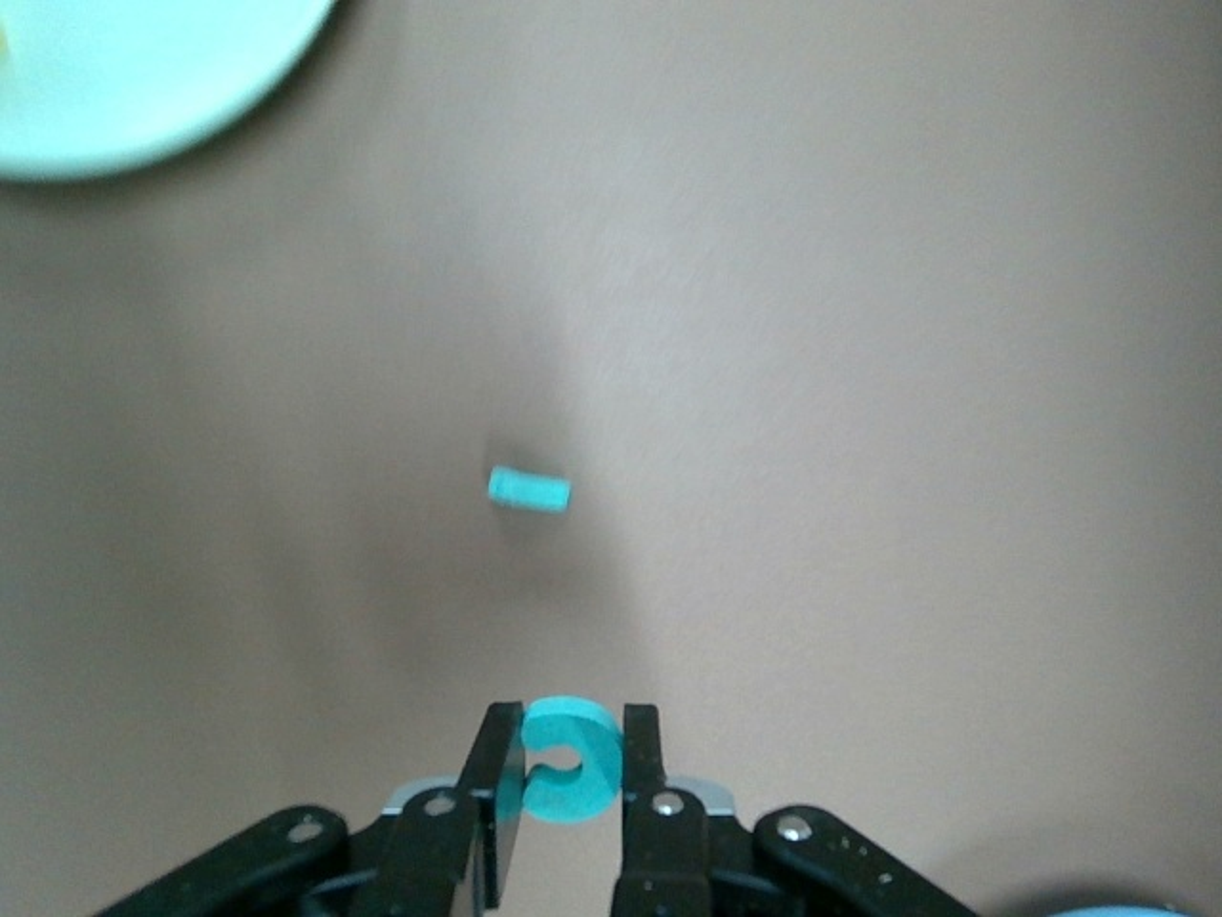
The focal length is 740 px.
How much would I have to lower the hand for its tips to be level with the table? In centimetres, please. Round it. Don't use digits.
Ten centimetres.
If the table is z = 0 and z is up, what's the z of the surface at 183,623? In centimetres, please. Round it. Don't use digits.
Zero centimetres.
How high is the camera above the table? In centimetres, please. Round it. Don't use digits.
Twenty-five centimetres.
